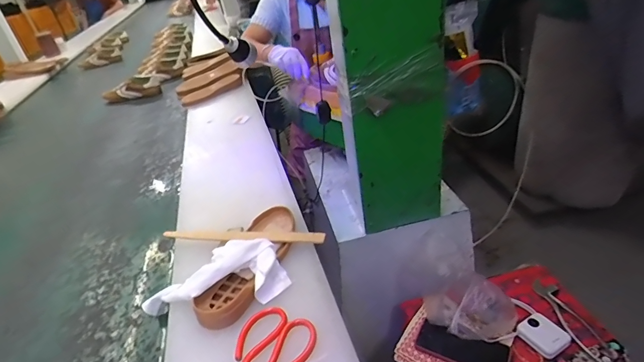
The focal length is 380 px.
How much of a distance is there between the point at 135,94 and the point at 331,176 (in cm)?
122.0

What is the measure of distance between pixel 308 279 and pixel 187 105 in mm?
1027

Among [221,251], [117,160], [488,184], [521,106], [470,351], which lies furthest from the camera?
[488,184]

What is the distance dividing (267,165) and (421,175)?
1.197 feet

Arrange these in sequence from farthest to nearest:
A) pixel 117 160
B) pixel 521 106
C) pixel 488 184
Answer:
pixel 488 184 > pixel 521 106 > pixel 117 160

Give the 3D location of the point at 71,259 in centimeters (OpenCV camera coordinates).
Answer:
(-53.1, 16.6, 81.0)

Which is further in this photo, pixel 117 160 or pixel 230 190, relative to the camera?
pixel 117 160

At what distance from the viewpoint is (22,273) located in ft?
2.601

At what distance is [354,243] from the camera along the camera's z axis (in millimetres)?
822

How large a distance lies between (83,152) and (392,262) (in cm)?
113.7

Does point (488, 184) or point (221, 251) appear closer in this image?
point (221, 251)

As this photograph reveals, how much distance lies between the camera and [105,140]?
54.27 inches

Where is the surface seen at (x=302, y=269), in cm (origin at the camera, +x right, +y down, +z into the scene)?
(-3.2, 14.1, 61.2)

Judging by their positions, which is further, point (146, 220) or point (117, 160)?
point (117, 160)

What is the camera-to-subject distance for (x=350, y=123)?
71.4cm

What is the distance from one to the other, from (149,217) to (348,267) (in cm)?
47.1

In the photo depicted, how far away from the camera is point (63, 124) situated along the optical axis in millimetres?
1639

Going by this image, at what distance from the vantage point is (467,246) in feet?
2.918

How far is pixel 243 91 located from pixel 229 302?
978 mm

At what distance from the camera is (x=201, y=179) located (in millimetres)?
947

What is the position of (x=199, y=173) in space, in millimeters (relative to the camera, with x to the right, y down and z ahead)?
(-309, -20, 964)

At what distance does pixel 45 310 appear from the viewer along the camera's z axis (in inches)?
27.54

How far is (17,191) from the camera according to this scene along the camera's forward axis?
1172 millimetres
